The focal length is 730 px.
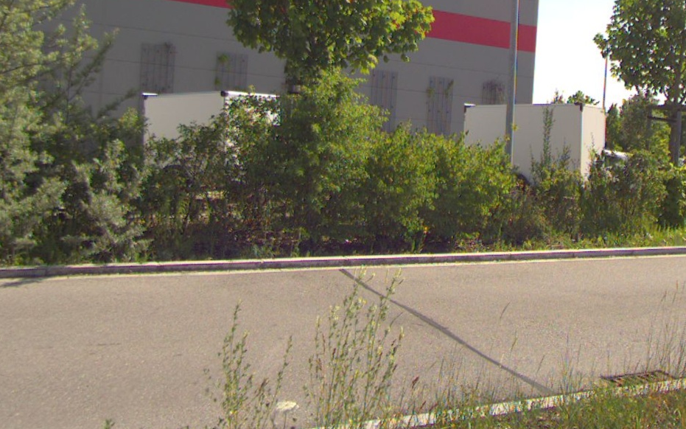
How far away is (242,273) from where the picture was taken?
7.22 meters

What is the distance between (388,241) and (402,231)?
25 centimetres

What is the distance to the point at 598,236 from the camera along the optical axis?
9.86 m

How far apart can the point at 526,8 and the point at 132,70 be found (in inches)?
616

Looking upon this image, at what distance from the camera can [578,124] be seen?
53.5 ft

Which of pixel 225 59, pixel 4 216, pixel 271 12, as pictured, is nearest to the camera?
pixel 4 216

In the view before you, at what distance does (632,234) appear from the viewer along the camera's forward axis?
9.92 metres

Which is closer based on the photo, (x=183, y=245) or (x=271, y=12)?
(x=183, y=245)

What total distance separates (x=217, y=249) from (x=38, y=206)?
1.83 meters

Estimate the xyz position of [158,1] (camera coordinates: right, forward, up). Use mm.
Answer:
(-5819, 22802, 6475)

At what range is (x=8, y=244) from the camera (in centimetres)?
731

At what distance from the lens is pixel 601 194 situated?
12138 mm

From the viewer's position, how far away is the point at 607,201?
39.4 ft

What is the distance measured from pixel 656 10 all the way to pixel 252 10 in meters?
7.41

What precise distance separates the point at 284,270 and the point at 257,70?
58.9 feet

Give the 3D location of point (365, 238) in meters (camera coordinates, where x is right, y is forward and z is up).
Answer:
(0.30, 9.49, -0.29)

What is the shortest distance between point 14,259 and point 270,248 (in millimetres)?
2665

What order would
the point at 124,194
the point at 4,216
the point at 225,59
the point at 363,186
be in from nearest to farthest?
the point at 4,216 → the point at 124,194 → the point at 363,186 → the point at 225,59

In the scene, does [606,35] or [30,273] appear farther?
[606,35]

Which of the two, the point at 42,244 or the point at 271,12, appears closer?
the point at 42,244

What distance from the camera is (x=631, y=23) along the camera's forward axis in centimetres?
1263

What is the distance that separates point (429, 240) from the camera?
9.54 meters

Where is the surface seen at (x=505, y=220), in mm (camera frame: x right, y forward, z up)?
(2726, 12024, -87)
